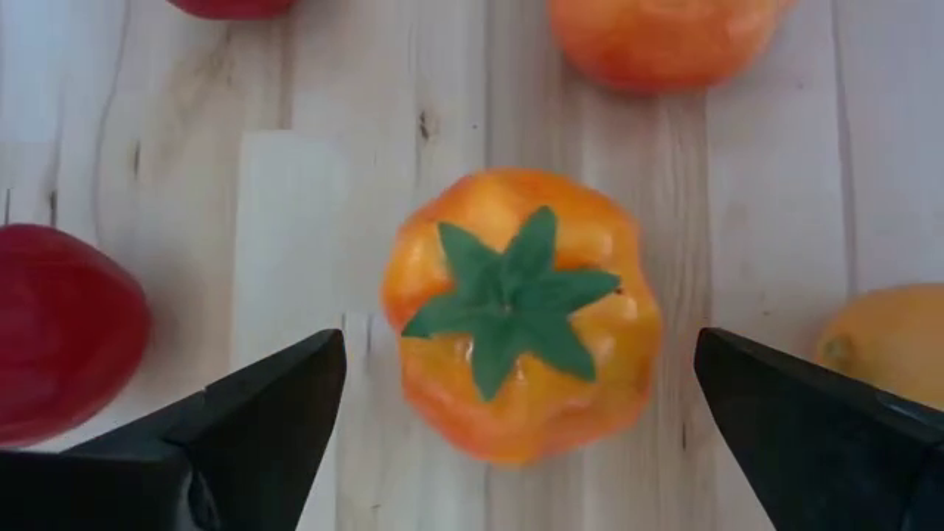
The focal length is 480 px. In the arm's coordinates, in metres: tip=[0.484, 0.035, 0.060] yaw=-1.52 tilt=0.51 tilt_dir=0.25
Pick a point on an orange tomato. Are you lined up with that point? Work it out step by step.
Orange tomato: at (549, 410)
Going straight down, the gripper lands at: (520, 354)
Gap right in the image ≈ 0.006 m
Gap up in the image ≈ -0.012 m
Image right, in the arm's axes = (cos(yaw), sin(yaw)) = (cos(-1.52), sin(-1.52)) = (0.051, -0.999)
Image up, in the arm's axes = (-sin(yaw), cos(yaw)) = (0.999, 0.051)
Move = gap right × image right + gap up × image up = 0.006 × (0.051, -0.999) + (-0.012) × (0.999, 0.051) = (-0.012, -0.007) m
New position = tip + move = (0.484, 0.035) + (-0.012, -0.007) = (0.472, 0.028) m
Distance to move = √((-0.012)² + (-0.007)²) = 0.014 m
Lined up (within 0.02 m)? 0.014 < 0.02, so yes
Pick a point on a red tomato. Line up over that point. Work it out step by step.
Red tomato: at (74, 307)
Going straight down, the gripper lands at: (520, 354)
Gap right in the image ≈ -0.131 m
Gap up in the image ≈ 0.014 m
Image right, in the arm's axes = (cos(yaw), sin(yaw)) = (cos(-1.52), sin(-1.52)) = (0.051, -0.999)
Image up, in the arm's axes = (-sin(yaw), cos(yaw)) = (0.999, 0.051)
Move = gap right × image right + gap up × image up = -0.131 × (0.051, -0.999) + 0.014 × (0.999, 0.051) = (0.007, 0.132) m
New position = tip + move = (0.484, 0.035) + (0.007, 0.132) = (0.491, 0.167) m
Distance to move = √(0.007² + 0.132²) = 0.132 m
Lined up before the move (within 0.02 m)? 0.132 ≥ 0.02, so no
